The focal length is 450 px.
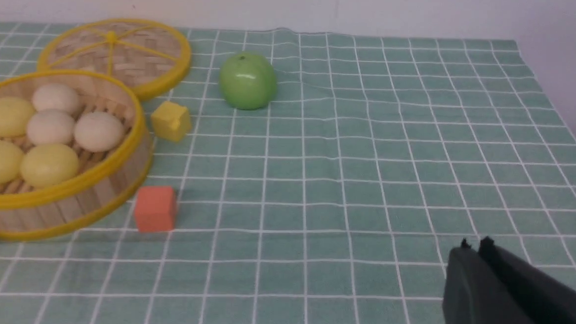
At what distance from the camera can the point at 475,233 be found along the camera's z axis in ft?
1.573

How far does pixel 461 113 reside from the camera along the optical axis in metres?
0.627

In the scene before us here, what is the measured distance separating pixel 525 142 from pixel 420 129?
0.134m

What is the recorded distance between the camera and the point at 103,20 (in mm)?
806

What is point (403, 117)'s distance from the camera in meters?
0.620

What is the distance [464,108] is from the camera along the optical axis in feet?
2.075

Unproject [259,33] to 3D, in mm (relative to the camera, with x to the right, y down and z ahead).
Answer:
(-50, -224, 790)

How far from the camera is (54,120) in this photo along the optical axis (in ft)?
1.723

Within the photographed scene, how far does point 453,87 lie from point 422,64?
6.9 centimetres

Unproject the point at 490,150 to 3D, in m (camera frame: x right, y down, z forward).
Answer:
(0.260, -0.014, 0.572)

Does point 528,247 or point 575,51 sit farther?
point 575,51

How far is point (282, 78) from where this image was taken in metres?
0.690

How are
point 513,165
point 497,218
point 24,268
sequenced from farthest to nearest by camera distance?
1. point 513,165
2. point 497,218
3. point 24,268

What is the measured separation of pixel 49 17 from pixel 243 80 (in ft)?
1.452

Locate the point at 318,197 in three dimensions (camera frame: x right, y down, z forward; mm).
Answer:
(36, 42, 519)

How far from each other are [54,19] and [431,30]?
66.1cm

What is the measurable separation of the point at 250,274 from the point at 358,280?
0.353 feet

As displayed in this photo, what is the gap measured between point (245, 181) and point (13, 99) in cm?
29.5

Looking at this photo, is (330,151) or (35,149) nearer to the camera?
(35,149)

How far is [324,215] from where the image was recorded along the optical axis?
50.0 cm

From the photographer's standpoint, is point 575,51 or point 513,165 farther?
point 575,51

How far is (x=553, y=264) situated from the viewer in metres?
0.449

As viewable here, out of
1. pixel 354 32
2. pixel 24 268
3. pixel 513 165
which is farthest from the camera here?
pixel 354 32
